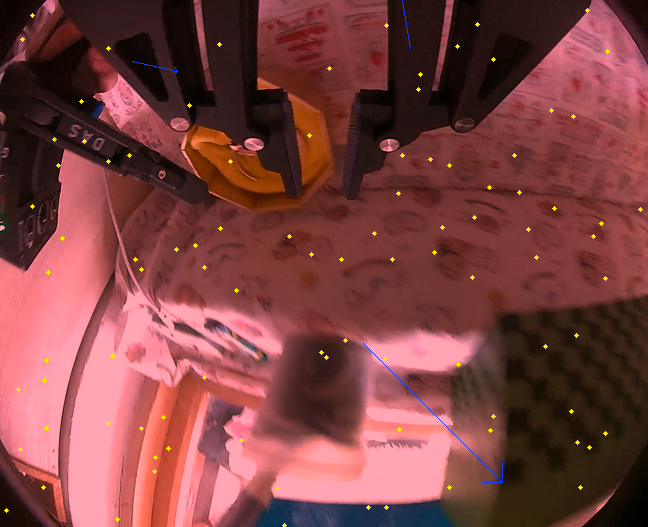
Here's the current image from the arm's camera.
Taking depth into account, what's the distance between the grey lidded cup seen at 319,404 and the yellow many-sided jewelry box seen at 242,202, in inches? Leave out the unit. 7.2
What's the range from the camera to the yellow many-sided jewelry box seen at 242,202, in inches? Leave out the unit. 8.8
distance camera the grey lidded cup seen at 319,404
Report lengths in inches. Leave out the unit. 5.5
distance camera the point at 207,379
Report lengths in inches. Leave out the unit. 12.0
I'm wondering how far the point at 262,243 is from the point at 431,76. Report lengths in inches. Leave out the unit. 7.6
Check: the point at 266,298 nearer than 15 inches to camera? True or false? true
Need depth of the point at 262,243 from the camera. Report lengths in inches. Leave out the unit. 8.6
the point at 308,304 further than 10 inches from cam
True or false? false
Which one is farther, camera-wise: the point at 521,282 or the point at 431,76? point at 521,282
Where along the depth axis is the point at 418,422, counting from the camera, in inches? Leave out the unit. 7.9
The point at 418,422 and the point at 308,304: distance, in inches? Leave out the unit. 7.1
